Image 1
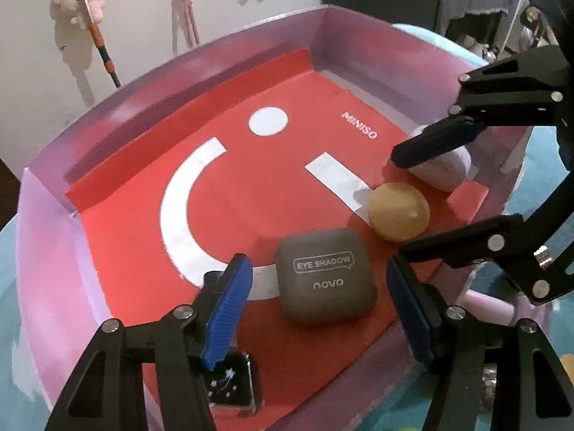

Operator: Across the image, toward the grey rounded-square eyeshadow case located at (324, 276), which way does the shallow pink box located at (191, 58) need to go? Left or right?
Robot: right
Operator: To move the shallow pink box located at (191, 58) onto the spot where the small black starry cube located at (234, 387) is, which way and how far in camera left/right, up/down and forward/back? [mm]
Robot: right 62 millimeters; down 187 millimeters; back 83 millimeters
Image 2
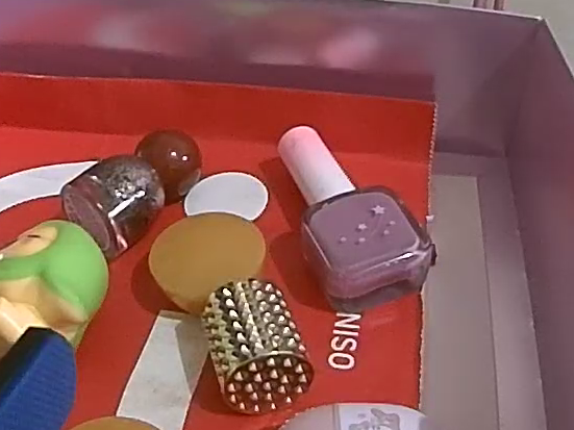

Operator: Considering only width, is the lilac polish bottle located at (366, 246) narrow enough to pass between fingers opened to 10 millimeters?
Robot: no
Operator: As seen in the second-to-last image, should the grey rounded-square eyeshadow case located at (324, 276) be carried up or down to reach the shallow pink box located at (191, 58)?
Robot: up
